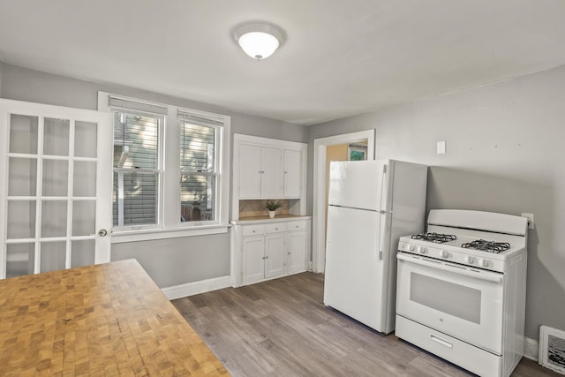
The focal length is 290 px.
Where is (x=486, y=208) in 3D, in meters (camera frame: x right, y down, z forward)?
(1.90, 0.19, 2.71)

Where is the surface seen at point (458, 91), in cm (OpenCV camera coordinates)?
(176, -97, 290)

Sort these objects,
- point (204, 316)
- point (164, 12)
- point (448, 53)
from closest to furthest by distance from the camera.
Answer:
point (164, 12), point (448, 53), point (204, 316)

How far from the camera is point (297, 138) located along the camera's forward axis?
467 cm

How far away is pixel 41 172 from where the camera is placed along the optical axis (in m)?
2.42

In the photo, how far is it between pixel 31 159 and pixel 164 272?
1704mm

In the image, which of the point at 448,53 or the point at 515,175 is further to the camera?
the point at 515,175

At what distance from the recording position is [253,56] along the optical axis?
198cm

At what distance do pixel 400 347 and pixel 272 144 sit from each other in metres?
2.95

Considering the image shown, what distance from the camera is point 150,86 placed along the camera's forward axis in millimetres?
2992

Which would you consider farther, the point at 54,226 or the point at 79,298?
the point at 54,226

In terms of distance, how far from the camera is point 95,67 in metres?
2.52

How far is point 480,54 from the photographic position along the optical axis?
7.02ft

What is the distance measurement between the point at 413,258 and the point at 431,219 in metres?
0.67

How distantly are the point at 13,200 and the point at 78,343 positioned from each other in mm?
2074

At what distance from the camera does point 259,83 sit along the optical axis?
2844mm

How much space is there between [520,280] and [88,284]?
10.0 ft

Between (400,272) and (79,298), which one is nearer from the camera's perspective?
(79,298)

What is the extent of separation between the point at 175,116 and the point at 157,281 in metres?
1.92

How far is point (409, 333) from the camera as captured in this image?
2.58m

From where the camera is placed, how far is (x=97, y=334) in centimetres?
105

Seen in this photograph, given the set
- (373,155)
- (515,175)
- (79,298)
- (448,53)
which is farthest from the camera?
(373,155)

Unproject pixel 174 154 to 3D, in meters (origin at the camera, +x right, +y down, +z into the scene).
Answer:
(-1.27, -0.39, 3.42)
